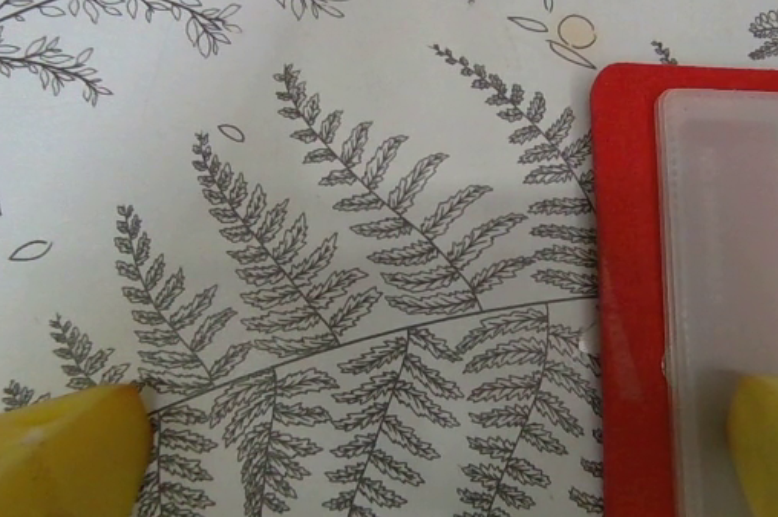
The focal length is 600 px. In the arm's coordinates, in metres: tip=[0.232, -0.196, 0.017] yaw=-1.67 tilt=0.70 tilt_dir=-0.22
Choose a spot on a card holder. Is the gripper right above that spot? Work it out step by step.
Card holder: at (627, 286)
Where the gripper would land: (432, 408)
Offset right in the image ≈ 0.033 m
Offset up in the image ≈ 0.019 m
Image right, in the arm's axes = (cos(yaw), sin(yaw)) = (cos(-1.67), sin(-1.67)) = (-0.099, -0.995)
Image up, in the arm's axes = (-sin(yaw), cos(yaw)) = (0.995, -0.099)
Move = offset right × image right + offset up × image up = 0.033 × (-0.099, -0.995) + 0.019 × (0.995, -0.099) = (0.016, -0.035) m
Goal = tip + move = (0.232, -0.196) + (0.016, -0.035) = (0.248, -0.231) m
Length of the move = √(0.016² + (-0.035)²) = 0.038 m
Lined up (within 0.02 m)? 0.038 ≥ 0.02, so no
